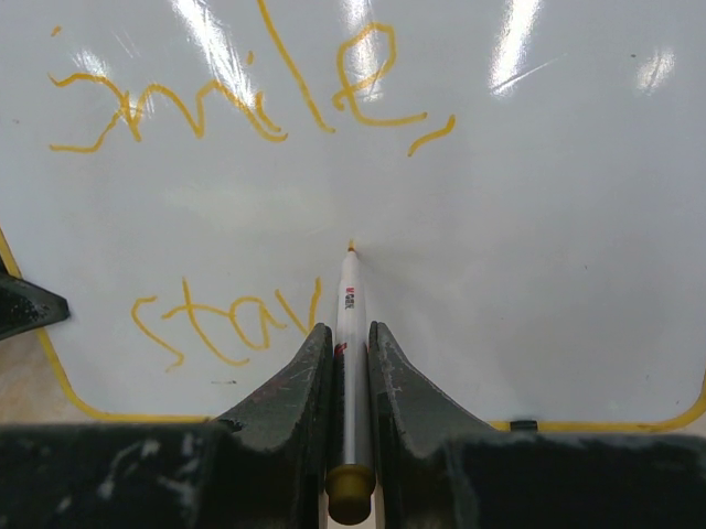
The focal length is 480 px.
the surface at (554, 427) vs the surface at (528, 41) farther - The surface at (554, 427).
the surface at (654, 123) camera range - 0.176 meters.
depth at the surface at (126, 277) - 0.249 meters.
the surface at (420, 35) camera range - 0.180 meters.
